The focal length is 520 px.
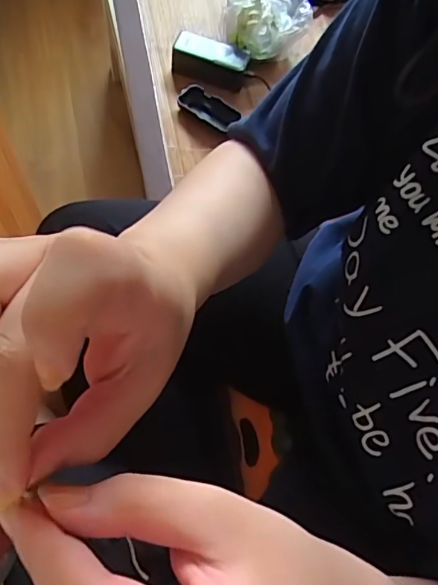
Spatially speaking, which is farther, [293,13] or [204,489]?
[293,13]

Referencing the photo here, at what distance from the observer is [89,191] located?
132.4cm

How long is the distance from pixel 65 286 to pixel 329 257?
0.423m

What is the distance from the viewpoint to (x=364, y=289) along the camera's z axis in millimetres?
349

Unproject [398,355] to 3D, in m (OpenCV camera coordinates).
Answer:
(0.119, 0.041, 0.348)

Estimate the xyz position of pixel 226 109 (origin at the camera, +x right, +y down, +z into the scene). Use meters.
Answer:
(0.013, -0.308, 0.858)

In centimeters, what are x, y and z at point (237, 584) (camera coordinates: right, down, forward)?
(0.5, 8.9, 16.1)

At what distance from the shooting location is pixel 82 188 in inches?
52.26

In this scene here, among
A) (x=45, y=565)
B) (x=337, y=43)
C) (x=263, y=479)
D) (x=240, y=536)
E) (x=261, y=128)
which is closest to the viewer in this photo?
(x=45, y=565)

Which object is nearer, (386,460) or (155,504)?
(155,504)

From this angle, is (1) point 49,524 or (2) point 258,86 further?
(2) point 258,86

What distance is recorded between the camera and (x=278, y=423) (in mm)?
584

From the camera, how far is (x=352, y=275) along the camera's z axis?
360mm

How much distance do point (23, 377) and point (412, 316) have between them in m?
0.259

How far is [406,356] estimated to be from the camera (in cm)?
34.5

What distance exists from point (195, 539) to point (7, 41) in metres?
1.410

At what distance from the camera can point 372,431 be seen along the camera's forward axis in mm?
361

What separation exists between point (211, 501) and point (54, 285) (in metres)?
0.096

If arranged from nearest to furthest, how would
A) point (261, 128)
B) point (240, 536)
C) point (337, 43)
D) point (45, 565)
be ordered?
point (45, 565), point (240, 536), point (337, 43), point (261, 128)

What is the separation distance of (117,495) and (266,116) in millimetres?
307

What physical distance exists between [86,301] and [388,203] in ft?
0.776

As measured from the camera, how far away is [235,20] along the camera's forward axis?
83.0 centimetres

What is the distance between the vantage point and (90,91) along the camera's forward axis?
1393 millimetres
